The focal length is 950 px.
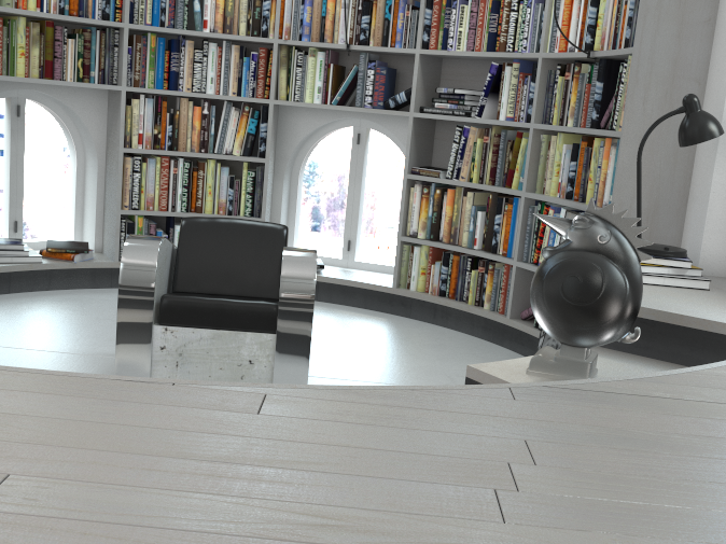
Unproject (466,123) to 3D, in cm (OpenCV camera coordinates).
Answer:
(65, -94, 606)

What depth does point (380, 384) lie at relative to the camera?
4.56 m

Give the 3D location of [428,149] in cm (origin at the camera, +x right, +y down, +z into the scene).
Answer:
(42, -79, 615)

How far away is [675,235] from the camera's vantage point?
14.7 ft

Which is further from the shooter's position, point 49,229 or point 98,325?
point 49,229

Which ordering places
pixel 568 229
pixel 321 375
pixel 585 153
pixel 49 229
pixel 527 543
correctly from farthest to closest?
pixel 49 229 → pixel 585 153 → pixel 321 375 → pixel 568 229 → pixel 527 543

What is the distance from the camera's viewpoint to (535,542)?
1.38 metres

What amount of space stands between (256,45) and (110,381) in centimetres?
478

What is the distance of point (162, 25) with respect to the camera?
601 cm

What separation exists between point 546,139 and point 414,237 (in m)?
1.14

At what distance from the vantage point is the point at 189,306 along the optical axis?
13.1ft

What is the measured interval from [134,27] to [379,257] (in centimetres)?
2460

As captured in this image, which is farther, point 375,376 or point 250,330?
point 375,376

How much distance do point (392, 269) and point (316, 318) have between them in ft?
3.20

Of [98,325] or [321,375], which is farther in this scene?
[98,325]

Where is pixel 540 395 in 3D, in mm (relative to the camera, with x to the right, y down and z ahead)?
(395, 277, 2132)

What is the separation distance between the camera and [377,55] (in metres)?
6.18

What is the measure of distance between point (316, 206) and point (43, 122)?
8729mm

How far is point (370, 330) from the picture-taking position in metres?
5.65

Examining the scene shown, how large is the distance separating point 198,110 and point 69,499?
5001mm

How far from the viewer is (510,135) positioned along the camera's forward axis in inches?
219

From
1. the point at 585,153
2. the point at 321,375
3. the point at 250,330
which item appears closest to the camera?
the point at 250,330

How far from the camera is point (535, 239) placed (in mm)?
5352
